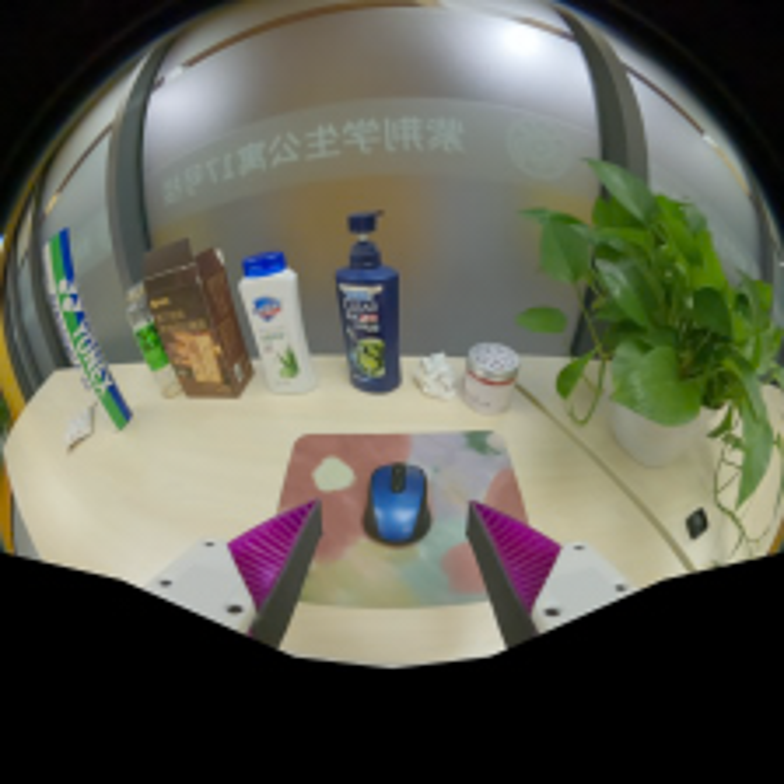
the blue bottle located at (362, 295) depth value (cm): 34
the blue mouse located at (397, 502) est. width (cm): 5
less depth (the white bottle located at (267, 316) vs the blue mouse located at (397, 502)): blue mouse
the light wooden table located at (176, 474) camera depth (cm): 32
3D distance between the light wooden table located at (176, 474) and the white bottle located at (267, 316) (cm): 24
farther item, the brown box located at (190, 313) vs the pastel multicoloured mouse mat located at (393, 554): brown box
